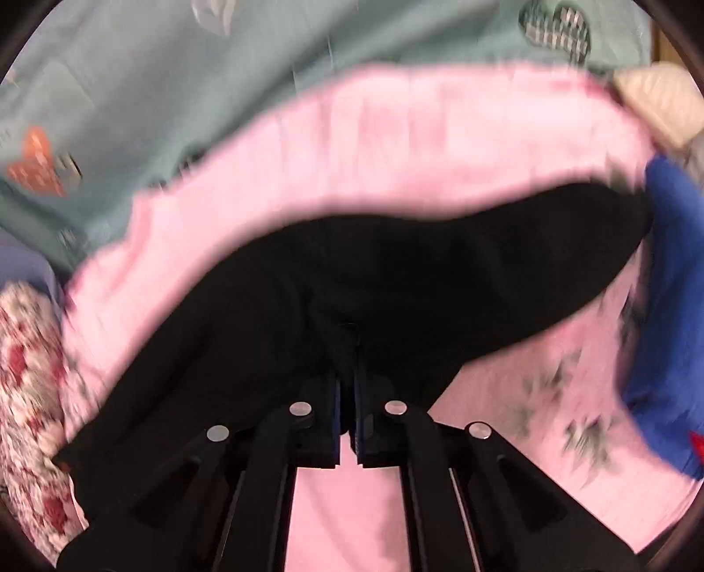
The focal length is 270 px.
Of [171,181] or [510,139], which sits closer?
[510,139]

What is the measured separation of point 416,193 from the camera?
0.576ft

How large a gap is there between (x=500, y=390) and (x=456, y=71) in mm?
294

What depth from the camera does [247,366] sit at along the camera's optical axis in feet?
0.49

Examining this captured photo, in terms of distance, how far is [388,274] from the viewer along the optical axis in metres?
0.15

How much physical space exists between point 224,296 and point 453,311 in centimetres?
14.6

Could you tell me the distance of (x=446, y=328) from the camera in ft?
0.42

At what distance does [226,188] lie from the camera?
9.22 inches

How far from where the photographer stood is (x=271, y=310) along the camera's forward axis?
6.25 inches

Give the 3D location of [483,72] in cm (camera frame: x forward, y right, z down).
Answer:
(19.2, 14.2, -22.7)

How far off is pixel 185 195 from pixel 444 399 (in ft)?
1.04

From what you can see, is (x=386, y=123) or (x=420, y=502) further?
(x=386, y=123)

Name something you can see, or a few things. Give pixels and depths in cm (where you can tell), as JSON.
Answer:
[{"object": "blue garment", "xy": [669, 281]}, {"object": "pants", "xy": [352, 273], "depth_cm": 15.2}]

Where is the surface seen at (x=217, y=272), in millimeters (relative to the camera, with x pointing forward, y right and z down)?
(188, -99, -11)

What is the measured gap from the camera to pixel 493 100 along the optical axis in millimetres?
175

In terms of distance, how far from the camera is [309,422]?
7.5 centimetres

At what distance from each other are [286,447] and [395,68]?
1.104 ft

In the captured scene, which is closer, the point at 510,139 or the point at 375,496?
the point at 375,496
